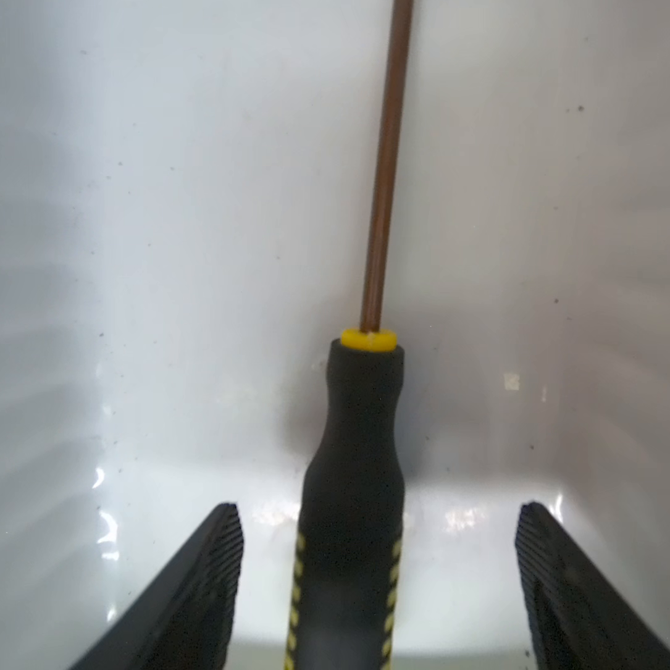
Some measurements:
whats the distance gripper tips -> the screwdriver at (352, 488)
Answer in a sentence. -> The separation between the fingertips and the screwdriver at (352, 488) measures 1.2 centimeters.
